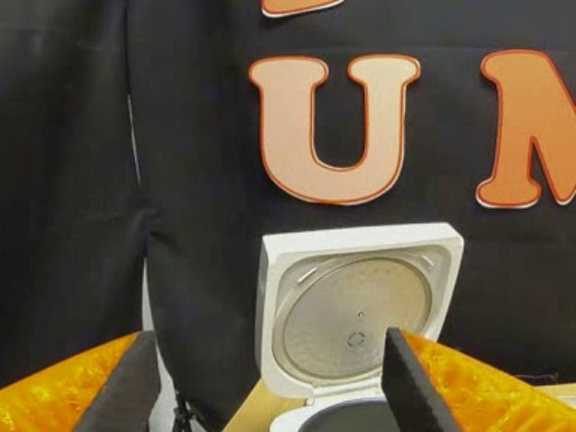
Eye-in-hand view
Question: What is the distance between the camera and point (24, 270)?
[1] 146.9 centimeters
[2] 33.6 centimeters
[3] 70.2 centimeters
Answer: [3] 70.2 centimeters

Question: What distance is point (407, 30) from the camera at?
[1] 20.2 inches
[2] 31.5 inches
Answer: [2] 31.5 inches

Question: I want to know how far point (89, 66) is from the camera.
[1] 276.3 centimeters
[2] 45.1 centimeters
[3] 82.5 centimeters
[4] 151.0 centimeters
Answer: [3] 82.5 centimeters

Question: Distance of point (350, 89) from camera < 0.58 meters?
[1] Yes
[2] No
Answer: [2] No

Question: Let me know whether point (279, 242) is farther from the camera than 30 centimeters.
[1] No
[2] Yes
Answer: [2] Yes

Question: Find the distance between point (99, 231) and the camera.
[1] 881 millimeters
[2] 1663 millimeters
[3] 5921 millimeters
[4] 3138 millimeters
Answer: [1] 881 millimeters

